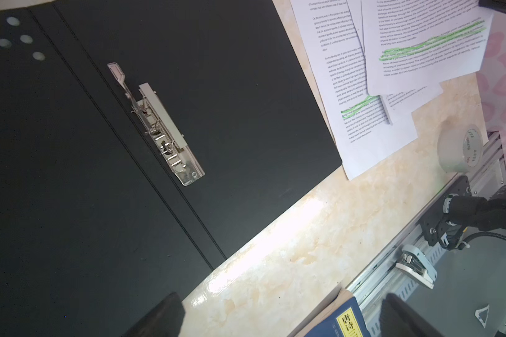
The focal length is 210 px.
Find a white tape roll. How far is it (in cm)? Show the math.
Location: (461, 140)
Edge pixels: (437, 148), (482, 148)
Size in pixels = 482 - 437 = 45 px
True size ≈ 10.3 cm
Distance = focal length * true size / size in pixels = 210 * 10.3 / 45 = 48.1 cm
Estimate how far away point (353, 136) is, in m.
0.37
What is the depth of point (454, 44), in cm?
35.0
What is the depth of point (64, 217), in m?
0.21
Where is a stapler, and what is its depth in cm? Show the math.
Location: (413, 262)
Edge pixels: (411, 277), (425, 256)
Size in pixels = sqrt((425 - 411)^2 + (277 - 256)^2) = 25 px
True size ≈ 5.0 cm
Distance = focal length * true size / size in pixels = 210 * 5.0 / 25 = 42.0 cm
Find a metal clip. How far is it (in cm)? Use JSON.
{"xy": [148, 107], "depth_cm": 23.6}
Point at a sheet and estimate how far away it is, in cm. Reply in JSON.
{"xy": [426, 38], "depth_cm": 38.4}
